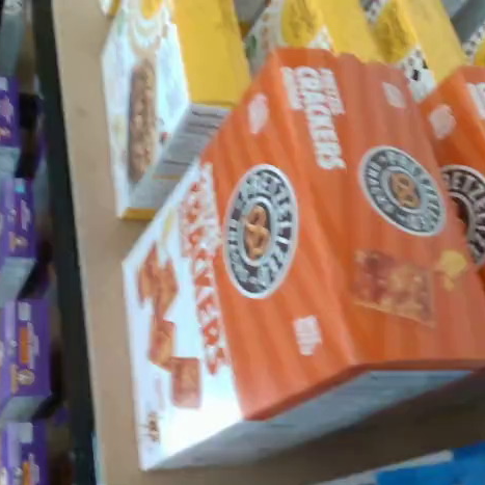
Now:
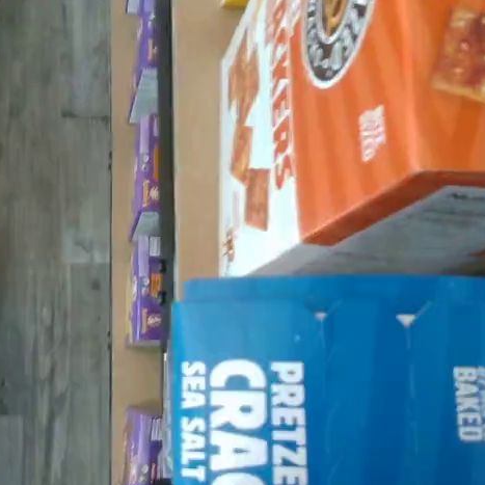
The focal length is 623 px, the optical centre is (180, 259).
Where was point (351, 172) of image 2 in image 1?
[291, 363]
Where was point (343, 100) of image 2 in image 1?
[275, 309]
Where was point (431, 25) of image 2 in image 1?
[341, 261]
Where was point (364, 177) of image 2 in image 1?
[304, 367]
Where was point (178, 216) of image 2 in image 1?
[98, 403]
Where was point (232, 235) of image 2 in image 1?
[155, 416]
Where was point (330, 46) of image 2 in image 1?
[256, 268]
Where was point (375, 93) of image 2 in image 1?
[306, 306]
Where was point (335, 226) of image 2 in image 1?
[279, 405]
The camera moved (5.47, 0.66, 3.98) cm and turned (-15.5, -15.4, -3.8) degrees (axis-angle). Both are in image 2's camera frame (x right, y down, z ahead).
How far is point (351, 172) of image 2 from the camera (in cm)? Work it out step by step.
In image 1: (291, 363)
Lens distortion: small
Corrected for the turn = (291, 363) rotated by (15.5, 15.4, 3.8) degrees = (474, 208)
Shift in x = 474 - 351 = 123 px
Pixels from centre = 474 - 180 = 294 px
Depth = (focal length · move right - pixels from centre · move ahead) / shift = (623 · 5.47 - 294 · 3.98) / 123 = (3407.81 - 1170.12) / 123 = 2237.69 / 123 = 18.2 cm
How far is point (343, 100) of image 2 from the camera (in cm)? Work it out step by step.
In image 1: (275, 309)
Lens distortion: small
Corrected for the turn = (275, 309) rotated by (15.5, 15.4, 3.8) degrees = (464, 148)
Shift in x = 464 - 343 = 121 px
Pixels from centre = 464 - 180 = 284 px
Depth = (focal length · move right - pixels from centre · move ahead) / shift = (623 · 5.47 - 284 · 3.98) / 121 = (3407.81 - 1130.32) / 121 = 2277.49 / 121 = 18.8 cm
